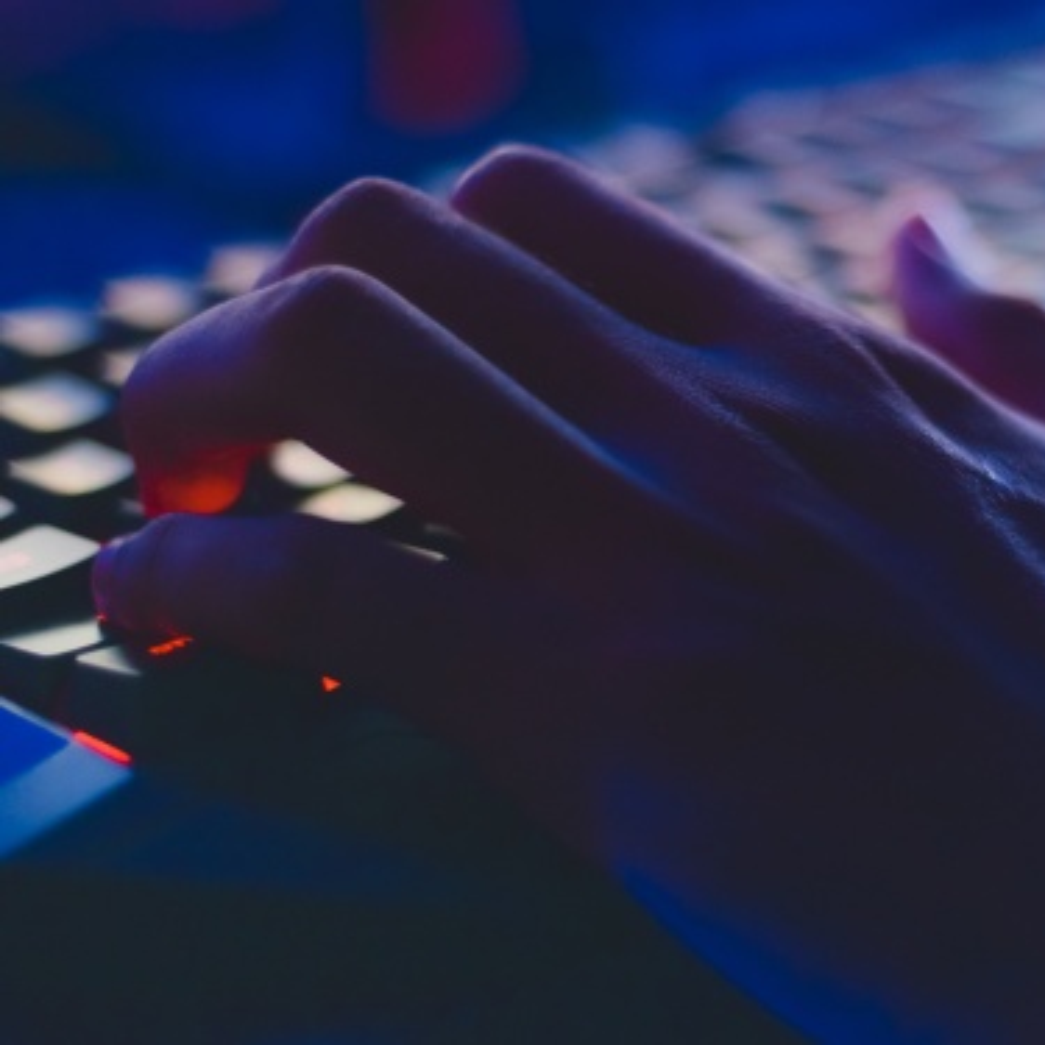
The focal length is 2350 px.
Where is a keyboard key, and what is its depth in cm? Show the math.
Position in the image: (76, 486)
Edge pixels: (12, 480), (126, 489)
Size in the image = sqrt((126 - 12)^2 + (489 - 480)^2) = 114 px
Actual size ≈ 1.5 cm
Distance from the camera = focal length * actual size / size in the image = 2350 * 1.5 / 114 = 30.9 cm
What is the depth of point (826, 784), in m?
0.272
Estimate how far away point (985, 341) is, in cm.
35.9
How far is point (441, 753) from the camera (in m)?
0.280
